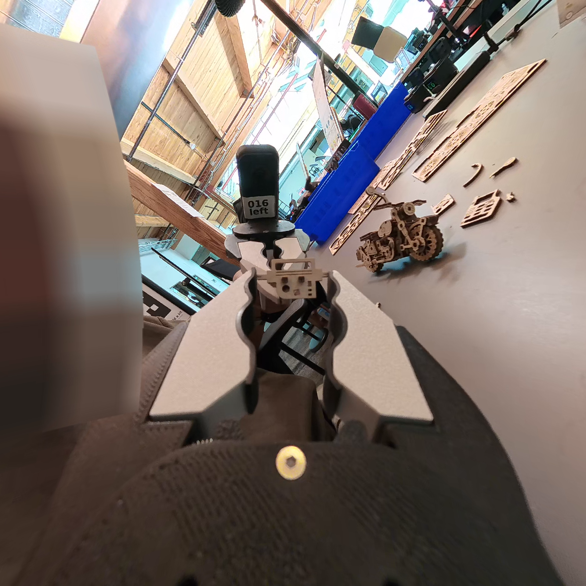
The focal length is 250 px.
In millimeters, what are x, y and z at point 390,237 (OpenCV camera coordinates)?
(106, -60, 267)

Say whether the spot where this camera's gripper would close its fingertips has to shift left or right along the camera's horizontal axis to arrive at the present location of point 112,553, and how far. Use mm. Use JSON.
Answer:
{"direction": "left", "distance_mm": 29}

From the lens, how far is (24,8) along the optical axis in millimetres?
1362

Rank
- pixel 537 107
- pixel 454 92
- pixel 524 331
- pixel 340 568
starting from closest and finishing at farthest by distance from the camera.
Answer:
pixel 340 568, pixel 524 331, pixel 537 107, pixel 454 92

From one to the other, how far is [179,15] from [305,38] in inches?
47.37

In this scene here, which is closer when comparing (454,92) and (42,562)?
(42,562)

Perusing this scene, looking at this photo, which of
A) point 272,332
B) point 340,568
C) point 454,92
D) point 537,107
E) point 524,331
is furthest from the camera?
point 454,92

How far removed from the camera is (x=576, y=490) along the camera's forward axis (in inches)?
3.33

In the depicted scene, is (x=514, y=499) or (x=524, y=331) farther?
(x=524, y=331)

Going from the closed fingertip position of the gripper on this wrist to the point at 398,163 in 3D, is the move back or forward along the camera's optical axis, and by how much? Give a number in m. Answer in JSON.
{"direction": "forward", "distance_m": 0.404}

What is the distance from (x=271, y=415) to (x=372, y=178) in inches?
27.64

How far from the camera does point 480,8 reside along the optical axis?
158.5 centimetres

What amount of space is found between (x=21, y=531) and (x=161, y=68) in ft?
15.81

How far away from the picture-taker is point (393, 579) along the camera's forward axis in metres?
0.04

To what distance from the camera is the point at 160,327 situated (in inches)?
15.22

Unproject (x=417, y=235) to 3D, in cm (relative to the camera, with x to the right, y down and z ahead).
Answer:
(11.8, -5.4, 23.3)

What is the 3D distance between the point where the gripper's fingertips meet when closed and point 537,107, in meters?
0.31

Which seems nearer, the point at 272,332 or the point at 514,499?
the point at 514,499

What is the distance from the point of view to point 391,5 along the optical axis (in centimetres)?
421.4

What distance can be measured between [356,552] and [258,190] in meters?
0.29

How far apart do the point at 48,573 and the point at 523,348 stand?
180mm

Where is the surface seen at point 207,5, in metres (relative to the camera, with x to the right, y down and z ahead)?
(-0.997, -3.362, 2.873)

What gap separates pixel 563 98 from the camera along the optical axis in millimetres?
219

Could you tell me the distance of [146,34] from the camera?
189.4 centimetres

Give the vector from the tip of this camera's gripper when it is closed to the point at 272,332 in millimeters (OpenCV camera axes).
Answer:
(-39, 89, 309)

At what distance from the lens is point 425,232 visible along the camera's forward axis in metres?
0.23

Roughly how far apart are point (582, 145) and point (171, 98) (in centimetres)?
521.9
